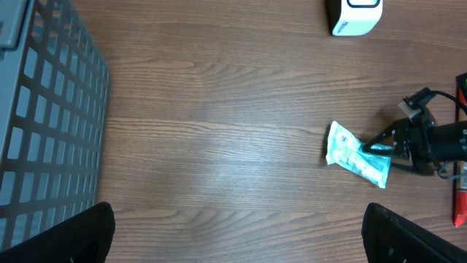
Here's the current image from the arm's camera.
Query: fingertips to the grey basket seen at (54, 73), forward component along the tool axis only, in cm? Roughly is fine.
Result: About 18 centimetres along the axis.
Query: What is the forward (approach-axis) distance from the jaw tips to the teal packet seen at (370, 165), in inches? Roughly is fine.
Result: It's 12 inches.
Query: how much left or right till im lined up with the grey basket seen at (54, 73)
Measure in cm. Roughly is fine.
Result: Approximately 19 centimetres left.
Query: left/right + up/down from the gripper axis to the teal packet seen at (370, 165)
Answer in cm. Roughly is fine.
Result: Move 26 centimetres right and 18 centimetres down.
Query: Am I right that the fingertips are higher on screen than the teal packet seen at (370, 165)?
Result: No.
